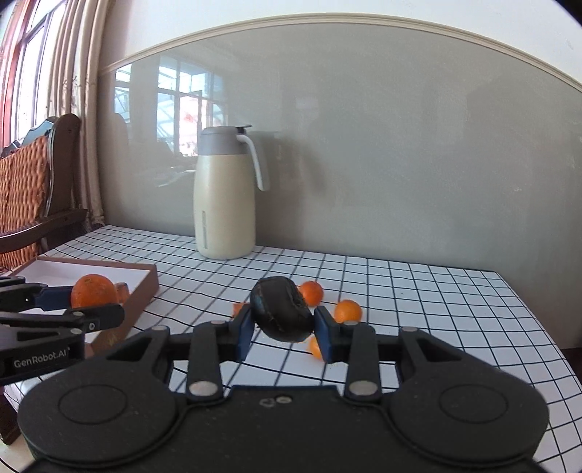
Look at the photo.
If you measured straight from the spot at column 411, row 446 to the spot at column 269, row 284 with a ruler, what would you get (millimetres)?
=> 107 millimetres
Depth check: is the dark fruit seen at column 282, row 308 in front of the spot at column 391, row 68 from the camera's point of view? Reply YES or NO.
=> YES
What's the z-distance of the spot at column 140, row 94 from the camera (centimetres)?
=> 64.8 centimetres
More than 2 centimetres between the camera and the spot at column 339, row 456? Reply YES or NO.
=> YES
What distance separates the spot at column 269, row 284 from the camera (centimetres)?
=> 13.7 centimetres
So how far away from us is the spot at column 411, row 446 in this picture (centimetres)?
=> 3.7 centimetres
